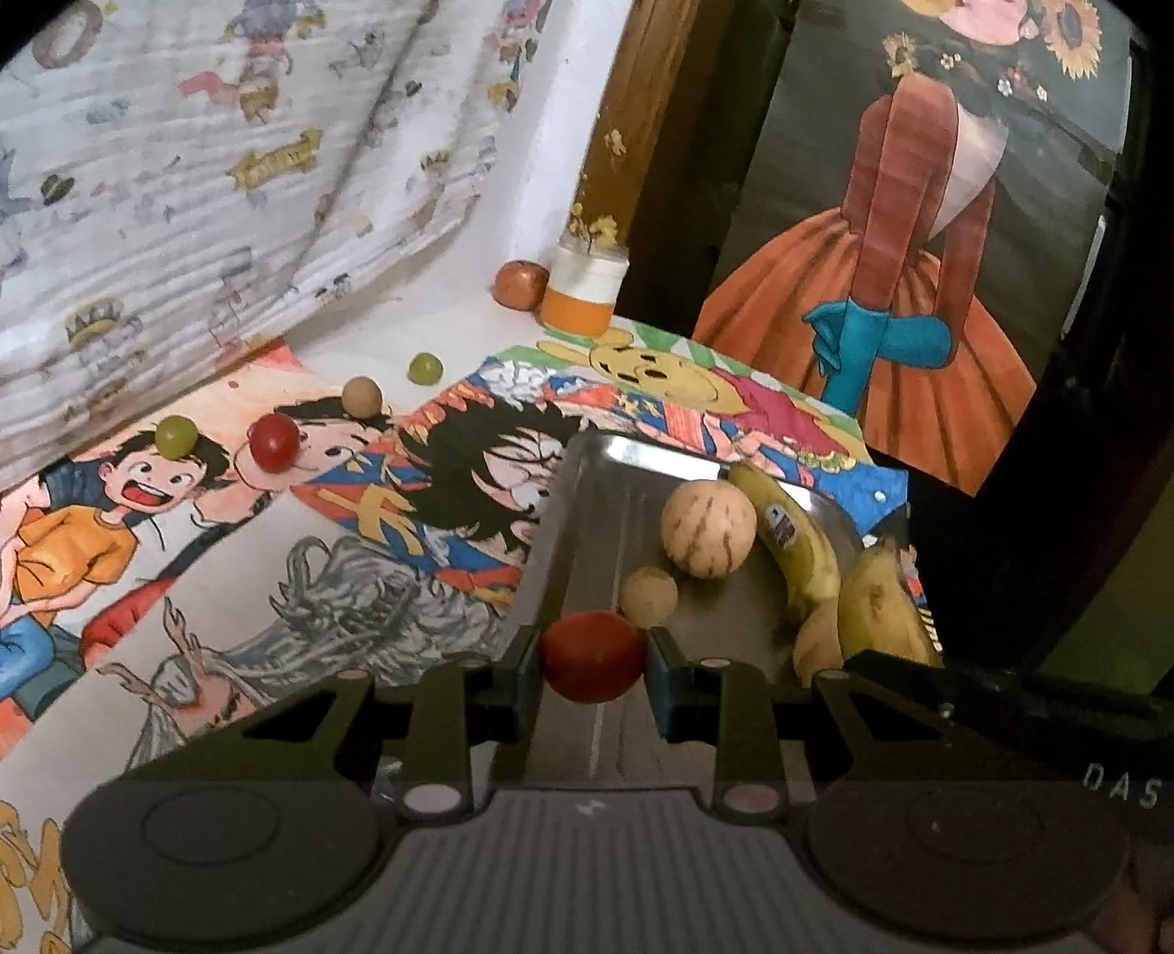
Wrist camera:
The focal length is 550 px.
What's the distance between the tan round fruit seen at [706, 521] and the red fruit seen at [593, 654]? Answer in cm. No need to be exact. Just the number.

15

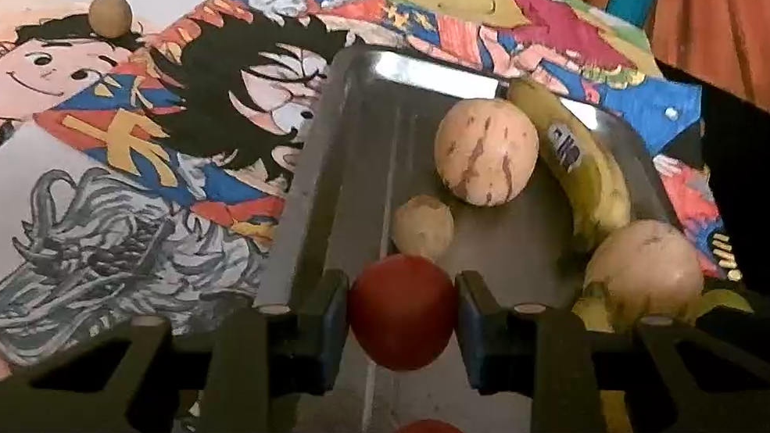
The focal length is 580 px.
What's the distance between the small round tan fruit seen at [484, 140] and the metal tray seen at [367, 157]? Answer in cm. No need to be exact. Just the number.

6

